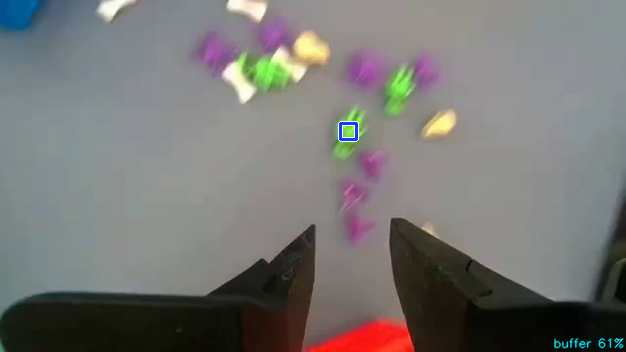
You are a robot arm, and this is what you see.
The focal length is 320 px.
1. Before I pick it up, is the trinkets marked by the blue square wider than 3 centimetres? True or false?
false
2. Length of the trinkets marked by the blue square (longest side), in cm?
Probably 3.8 centimetres.
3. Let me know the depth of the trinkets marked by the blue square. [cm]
Somewhere near 21.9 centimetres.
